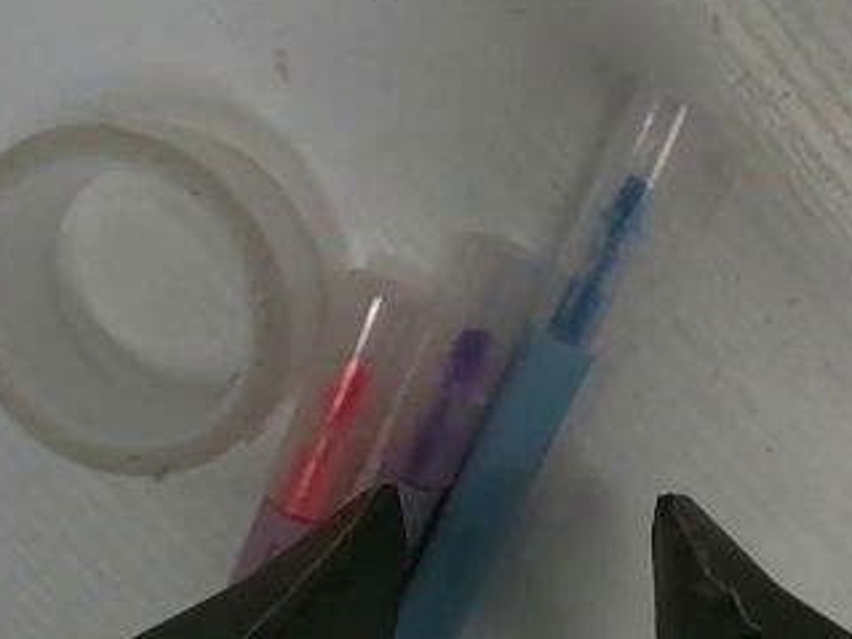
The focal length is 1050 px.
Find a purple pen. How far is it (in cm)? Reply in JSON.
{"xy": [490, 292], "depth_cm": 16.2}
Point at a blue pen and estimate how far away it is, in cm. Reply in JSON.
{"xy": [554, 359], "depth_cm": 15.9}
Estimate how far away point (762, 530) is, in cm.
17.1
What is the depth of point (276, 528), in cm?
16.8
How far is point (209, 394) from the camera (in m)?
0.170
